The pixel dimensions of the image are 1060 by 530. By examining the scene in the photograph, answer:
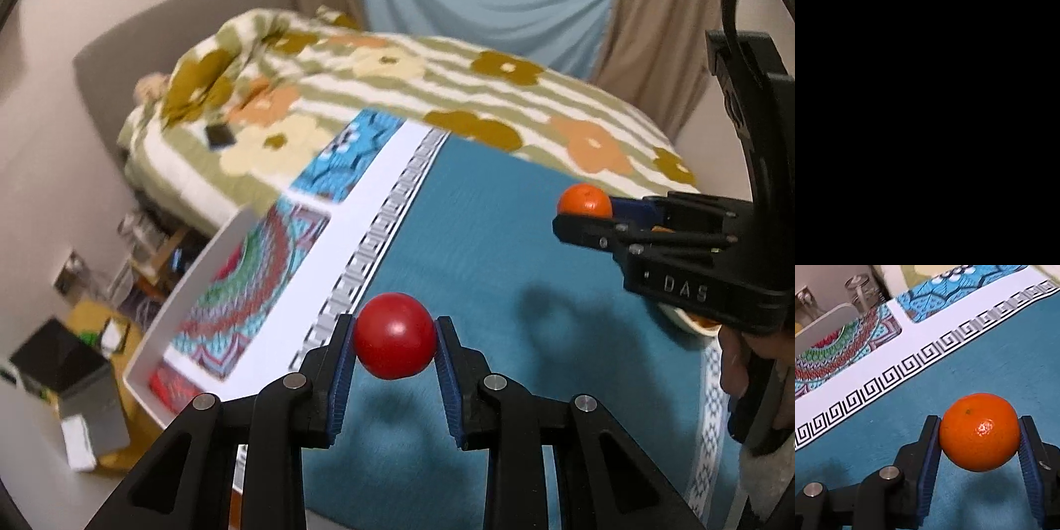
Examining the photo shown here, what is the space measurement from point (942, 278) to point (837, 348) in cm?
17.2

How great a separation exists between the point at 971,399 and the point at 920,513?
0.055 m

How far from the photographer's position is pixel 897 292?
68.3 centimetres

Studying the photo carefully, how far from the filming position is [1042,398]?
21.4 centimetres

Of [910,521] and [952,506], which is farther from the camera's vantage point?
[952,506]

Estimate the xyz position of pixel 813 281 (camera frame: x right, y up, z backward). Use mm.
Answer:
(-639, 580, -1184)

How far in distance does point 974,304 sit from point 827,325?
19.0cm

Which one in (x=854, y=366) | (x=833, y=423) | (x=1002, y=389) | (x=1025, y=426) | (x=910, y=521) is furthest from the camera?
(x=854, y=366)

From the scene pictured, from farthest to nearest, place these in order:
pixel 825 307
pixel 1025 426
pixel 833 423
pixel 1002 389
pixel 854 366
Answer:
1. pixel 825 307
2. pixel 854 366
3. pixel 833 423
4. pixel 1002 389
5. pixel 1025 426

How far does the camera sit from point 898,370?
0.274 m

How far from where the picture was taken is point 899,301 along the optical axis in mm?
326

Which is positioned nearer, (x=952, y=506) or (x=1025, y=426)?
(x=1025, y=426)

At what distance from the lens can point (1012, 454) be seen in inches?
4.10

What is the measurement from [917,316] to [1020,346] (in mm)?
132

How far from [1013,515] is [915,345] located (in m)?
0.200

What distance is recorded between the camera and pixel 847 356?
307 mm

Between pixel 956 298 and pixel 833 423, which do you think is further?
pixel 956 298

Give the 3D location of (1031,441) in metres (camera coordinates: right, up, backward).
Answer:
(0.039, -0.018, -0.093)

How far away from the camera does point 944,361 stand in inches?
10.36

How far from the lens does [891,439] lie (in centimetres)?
24.0

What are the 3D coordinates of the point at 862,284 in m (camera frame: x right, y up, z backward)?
(-0.339, 0.537, -1.156)

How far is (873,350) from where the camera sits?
0.298 metres

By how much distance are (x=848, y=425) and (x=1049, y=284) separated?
0.960 feet
